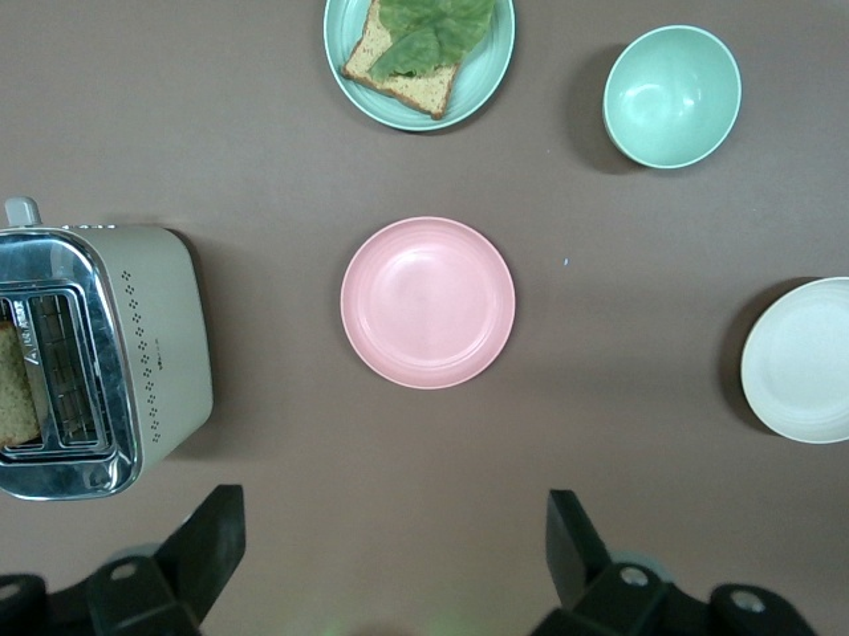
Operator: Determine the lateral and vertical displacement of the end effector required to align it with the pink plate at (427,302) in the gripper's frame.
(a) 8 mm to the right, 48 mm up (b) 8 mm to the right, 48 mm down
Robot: a
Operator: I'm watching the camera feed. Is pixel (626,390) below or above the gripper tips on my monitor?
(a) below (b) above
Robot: b
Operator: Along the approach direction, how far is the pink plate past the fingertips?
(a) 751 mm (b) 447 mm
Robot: b
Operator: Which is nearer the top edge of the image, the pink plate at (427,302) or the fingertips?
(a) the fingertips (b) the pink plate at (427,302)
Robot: b
